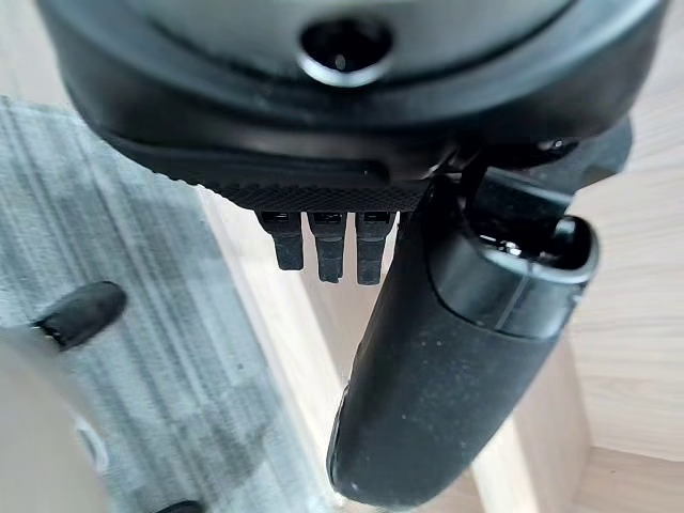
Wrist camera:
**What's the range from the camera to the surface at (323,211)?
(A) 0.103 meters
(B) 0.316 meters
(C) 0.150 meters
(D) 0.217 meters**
A

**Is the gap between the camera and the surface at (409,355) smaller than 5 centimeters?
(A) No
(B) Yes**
A

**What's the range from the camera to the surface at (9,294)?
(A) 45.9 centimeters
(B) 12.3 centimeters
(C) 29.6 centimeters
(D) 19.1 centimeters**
A

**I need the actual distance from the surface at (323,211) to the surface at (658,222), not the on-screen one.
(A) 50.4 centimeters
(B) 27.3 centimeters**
A

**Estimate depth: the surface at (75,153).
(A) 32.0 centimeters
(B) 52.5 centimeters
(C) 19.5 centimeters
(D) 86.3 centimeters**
B

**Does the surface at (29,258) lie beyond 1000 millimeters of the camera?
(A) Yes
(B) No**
B

